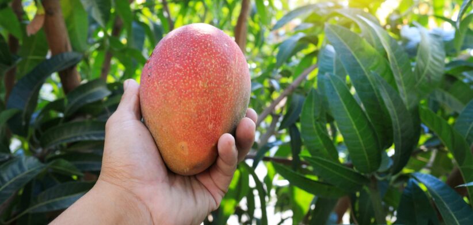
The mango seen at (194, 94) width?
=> 0.088 m
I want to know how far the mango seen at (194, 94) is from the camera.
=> 0.508 m
